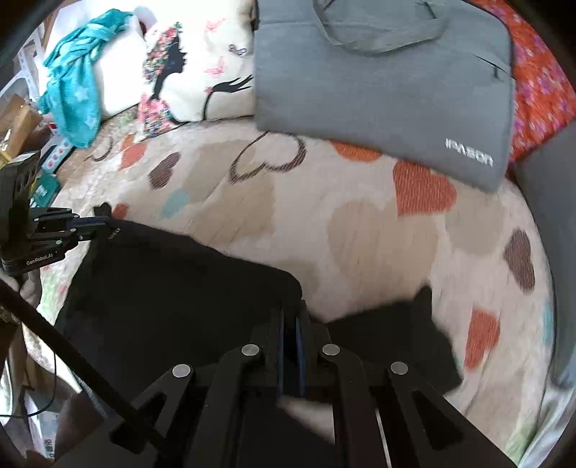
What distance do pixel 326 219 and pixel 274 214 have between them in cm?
5.6

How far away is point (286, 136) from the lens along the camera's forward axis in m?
0.30

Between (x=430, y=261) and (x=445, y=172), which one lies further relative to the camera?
(x=445, y=172)

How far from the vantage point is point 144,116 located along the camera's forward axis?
1.182ft

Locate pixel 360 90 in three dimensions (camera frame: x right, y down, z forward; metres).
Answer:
(0.095, -0.198, 0.217)

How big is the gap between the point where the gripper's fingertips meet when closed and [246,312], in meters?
0.04

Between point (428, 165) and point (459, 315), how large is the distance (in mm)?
182

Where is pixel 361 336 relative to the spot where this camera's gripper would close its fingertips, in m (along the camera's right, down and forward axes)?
(0.058, 0.032, 0.026)

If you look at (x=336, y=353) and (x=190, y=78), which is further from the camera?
(x=190, y=78)

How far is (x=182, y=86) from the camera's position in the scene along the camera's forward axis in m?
0.29

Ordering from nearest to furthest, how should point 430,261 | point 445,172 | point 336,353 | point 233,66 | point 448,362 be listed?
point 336,353 → point 448,362 → point 430,261 → point 445,172 → point 233,66

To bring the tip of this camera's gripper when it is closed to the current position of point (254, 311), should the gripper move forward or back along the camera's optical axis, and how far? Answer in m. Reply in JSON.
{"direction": "forward", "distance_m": 0.024}

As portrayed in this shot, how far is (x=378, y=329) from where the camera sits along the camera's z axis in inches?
6.11

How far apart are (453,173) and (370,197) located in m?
0.13

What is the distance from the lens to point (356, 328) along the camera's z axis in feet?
0.52

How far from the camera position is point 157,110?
0.34 meters

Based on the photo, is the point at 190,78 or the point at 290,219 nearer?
the point at 290,219

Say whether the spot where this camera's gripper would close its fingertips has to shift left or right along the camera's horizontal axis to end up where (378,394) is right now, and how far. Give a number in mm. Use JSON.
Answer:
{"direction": "right", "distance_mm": 32}

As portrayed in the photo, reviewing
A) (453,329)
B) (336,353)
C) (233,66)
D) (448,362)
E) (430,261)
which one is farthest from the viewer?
(233,66)

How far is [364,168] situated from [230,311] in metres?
0.21

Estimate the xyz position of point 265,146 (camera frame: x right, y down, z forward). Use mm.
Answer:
(-28, -147, 298)

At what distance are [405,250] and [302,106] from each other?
0.23 metres

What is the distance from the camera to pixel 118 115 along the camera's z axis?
47.2 cm

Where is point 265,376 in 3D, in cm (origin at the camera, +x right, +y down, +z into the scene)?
(-0.7, 4.5, 6.9)

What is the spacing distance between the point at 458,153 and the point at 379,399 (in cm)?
28.0

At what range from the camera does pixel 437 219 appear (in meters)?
0.20

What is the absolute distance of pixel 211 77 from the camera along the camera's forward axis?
277mm
